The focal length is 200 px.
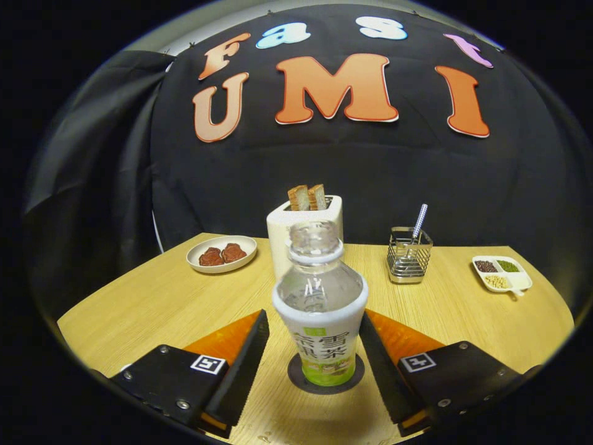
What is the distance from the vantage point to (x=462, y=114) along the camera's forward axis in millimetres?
332

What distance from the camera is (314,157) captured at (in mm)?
537

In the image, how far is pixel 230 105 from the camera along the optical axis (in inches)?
22.92

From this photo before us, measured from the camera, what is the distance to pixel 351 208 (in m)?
0.549

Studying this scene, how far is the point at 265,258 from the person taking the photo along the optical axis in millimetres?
505

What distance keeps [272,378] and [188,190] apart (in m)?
0.835

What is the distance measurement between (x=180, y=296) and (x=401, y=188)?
24.44 inches

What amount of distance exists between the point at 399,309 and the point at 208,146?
0.813 metres

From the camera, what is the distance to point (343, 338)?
0.103 m

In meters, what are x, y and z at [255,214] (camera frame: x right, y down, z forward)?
(-0.141, -0.033, 0.684)

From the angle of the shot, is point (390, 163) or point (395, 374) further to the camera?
point (390, 163)

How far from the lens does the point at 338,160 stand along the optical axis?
1.690ft

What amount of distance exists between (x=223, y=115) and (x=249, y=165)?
26.2 centimetres

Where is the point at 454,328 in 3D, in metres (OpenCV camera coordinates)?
(0.250, 0.194, 0.204)

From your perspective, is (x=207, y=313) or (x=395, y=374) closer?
(x=395, y=374)

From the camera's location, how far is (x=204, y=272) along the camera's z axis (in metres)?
0.460

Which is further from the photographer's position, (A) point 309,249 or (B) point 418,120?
(B) point 418,120

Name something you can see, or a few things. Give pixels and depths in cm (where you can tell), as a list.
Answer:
- wooden table (160, 303): 33.9 cm
- clear plastic bottle (320, 303)
- dark round coaster (299, 378)
- utensil (407, 258): 35.4 cm
- white toaster (284, 229)
